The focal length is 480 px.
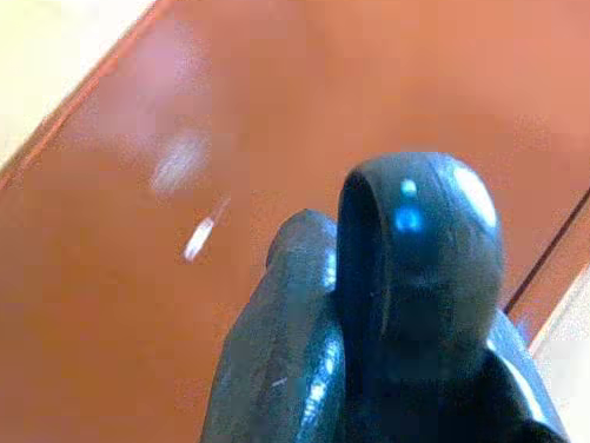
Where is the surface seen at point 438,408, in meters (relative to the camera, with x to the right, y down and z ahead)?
(0.018, 0.023, 0.060)

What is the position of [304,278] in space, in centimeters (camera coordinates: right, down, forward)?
(0.1, 0.8, 6.9)

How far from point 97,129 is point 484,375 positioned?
0.90 m

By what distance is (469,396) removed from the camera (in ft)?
0.20

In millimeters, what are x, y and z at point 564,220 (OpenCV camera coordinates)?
(360, -1, 615)

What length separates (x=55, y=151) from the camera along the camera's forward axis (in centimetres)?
87.1

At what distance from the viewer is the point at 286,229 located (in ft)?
0.29

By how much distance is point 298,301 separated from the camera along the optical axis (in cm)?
6.5

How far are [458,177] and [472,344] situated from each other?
2.1 centimetres

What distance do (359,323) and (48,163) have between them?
0.93 m

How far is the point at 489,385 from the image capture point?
60mm

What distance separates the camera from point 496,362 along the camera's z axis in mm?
61

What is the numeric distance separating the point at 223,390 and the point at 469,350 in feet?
0.10

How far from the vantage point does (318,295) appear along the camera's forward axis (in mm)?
66

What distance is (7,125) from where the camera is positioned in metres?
0.89

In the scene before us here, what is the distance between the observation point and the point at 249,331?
6.6 cm
